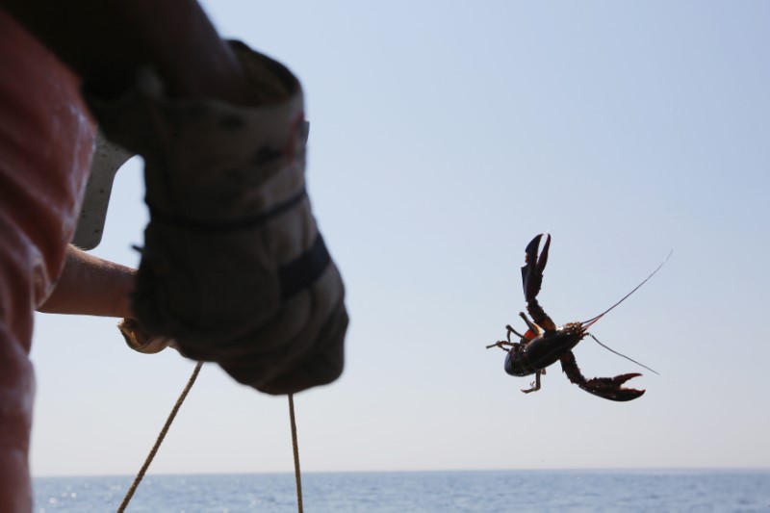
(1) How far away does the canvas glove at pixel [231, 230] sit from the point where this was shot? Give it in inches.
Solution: approximately 33.8 inches
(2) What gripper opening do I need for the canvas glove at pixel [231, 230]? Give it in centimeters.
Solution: approximately 11.6 centimeters
